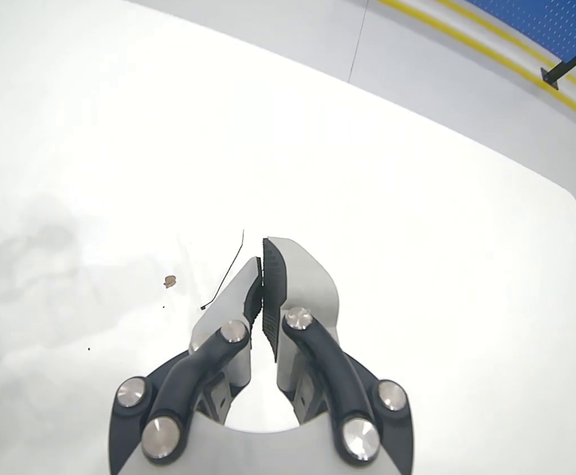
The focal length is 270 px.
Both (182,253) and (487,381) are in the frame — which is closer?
(182,253)

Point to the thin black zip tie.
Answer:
(234, 259)

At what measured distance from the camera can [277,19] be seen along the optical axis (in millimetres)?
1326

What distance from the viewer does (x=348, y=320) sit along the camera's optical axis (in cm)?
30.9

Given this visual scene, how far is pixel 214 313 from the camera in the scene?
91mm

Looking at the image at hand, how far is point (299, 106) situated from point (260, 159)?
107 mm

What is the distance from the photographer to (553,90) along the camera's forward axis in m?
1.795

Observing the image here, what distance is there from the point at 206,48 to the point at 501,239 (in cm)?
49.7

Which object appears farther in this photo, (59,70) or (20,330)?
(59,70)

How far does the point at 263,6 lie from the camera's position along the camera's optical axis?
1.318m

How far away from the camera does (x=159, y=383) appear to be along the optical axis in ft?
0.238

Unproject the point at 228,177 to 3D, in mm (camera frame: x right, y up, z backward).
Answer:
(-72, 71, -324)

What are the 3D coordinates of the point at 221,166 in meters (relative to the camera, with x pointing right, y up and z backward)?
(-0.081, 0.084, -0.325)

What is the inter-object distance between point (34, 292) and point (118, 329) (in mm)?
85

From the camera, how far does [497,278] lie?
0.380m

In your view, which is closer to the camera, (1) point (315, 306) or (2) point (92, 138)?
(1) point (315, 306)

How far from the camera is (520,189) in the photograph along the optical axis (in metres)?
0.443

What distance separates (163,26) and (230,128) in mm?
186
